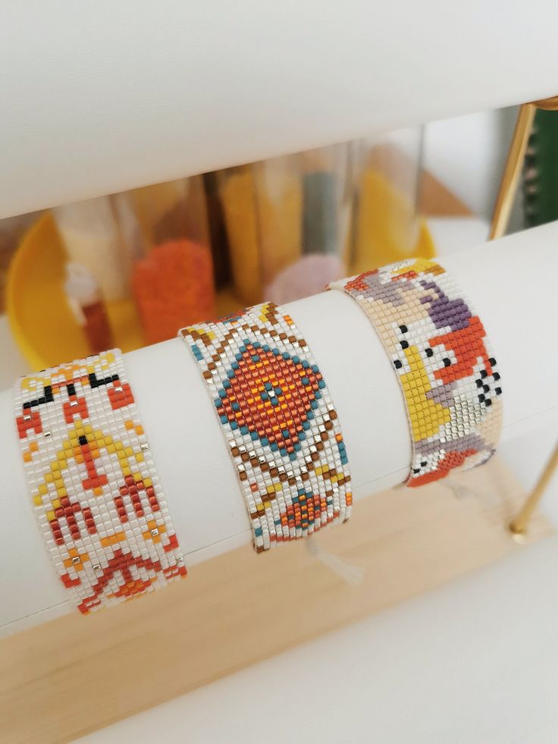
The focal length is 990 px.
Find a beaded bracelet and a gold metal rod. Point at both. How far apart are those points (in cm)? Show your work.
Beaded bracelet: pixel (95, 481), depth ≈ 23.4 cm
Gold metal rod: pixel (512, 171), depth ≈ 32.7 cm
Gap across the image ≈ 15.2 cm
Depth gap = 32.7 - 23.4 = 9.3 cm
Straight-line distance = √(gap across the image² + depth gap²) = √(15.2² + 9.3²) = 17.8 cm
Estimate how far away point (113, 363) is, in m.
0.24
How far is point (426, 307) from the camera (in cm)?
25.6
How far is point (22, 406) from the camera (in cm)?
24.0
